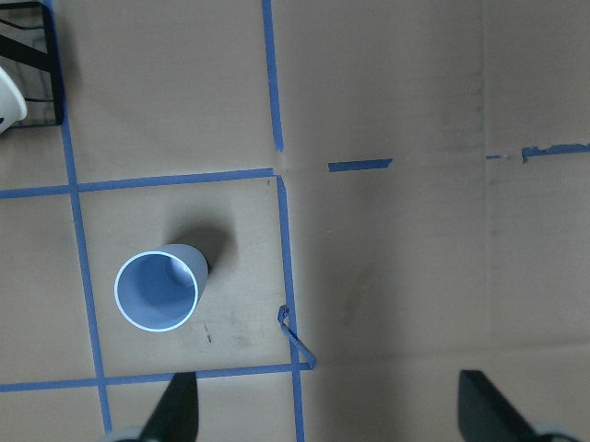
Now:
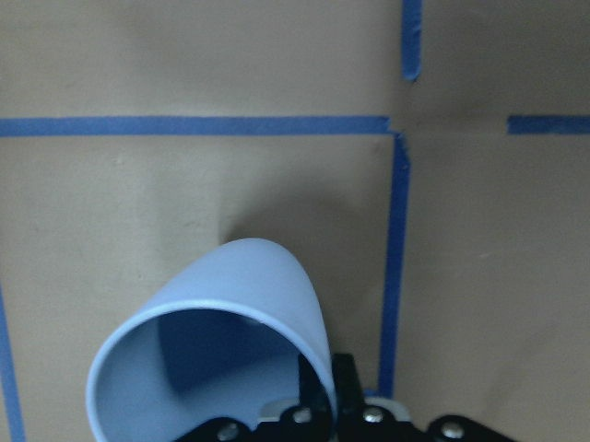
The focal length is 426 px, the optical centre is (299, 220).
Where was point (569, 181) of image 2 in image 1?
[363, 191]
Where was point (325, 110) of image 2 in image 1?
[243, 167]
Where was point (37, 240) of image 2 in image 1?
[108, 241]
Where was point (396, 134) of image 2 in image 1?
[277, 176]
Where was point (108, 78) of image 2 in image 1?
[141, 161]
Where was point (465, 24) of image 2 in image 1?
[301, 124]
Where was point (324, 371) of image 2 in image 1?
moved
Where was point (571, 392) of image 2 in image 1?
[388, 301]
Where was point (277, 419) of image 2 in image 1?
on the gripper
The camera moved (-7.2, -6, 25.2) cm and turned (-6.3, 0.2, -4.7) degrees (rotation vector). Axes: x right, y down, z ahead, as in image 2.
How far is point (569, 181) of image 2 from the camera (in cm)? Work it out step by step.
In image 1: (363, 191)
Lens distortion: small
With the camera's turn undone = (363, 191) rotated by (6.3, -0.2, 4.7) degrees = (366, 149)
Disparity in x = 366 - 569 = -203 px
Pixels from centre = 366 - 299 = 67 px
Depth = (focal length * move right - pixels from centre * move ahead) / disparity = (426 * (-7.2) - 67 * 25.2) / (-203) = (-3067.2 - 1688.4) / (-203) = -4755.6 / (-203) = 23.4 cm
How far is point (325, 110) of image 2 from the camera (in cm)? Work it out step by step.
In image 1: (243, 167)
Lens distortion: small
With the camera's turn undone = (243, 167) rotated by (6.3, -0.2, 4.7) degrees = (247, 114)
Disparity in x = 247 - 325 = -78 px
Pixels from centre = 247 - 299 = -52 px
Depth = (focal length * move right - pixels from centre * move ahead) / disparity = (426 * (-7.2) - (-52) * 25.2) / (-78) = (-3067.2 - (-1310.4)) / (-78) = -1756.8 / (-78) = 22.5 cm
